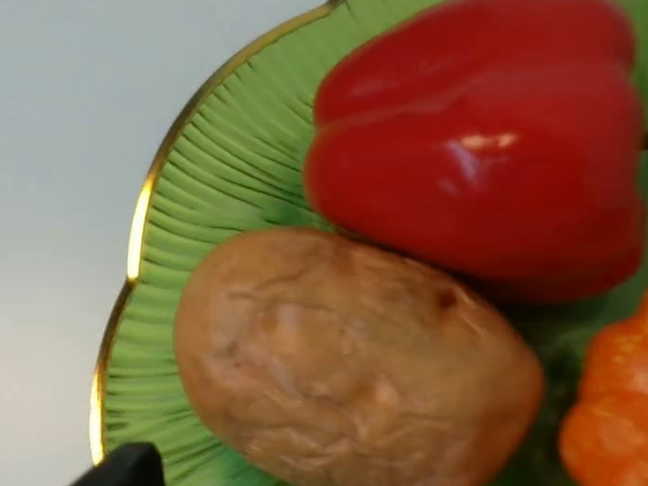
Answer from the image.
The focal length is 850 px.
### the depth at pixel (466, 436)? Reply in plain English.
Approximately 6.7 inches.

### Along the viewing direction, how far away is pixel (316, 356)? Reply in plain English.
Depth: 6.7 inches.

### distance from camera to pixel (304, 131)? Reply in plain English.
9.1 inches.

### What's the depth to pixel (17, 230)? Reply in plain English.
Estimated at 9.3 inches.

### Tell me the distance between pixel (288, 209) and pixel (466, 436). Reply in plain English.
They're about 3.3 inches apart.

### What distance separates pixel (196, 84) from the camera? Reply in plain English.
About 9.7 inches from the camera.

### So how far away from us is pixel (37, 422) in this picture? Reply in plain English.
Approximately 8.6 inches.

### Find out if pixel (288, 209) is farther than 4.3 inches from the camera
True or false?
True

